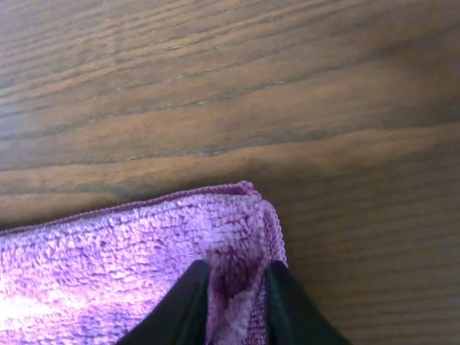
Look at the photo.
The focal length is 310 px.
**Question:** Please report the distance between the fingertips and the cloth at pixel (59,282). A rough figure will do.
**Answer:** 8 cm

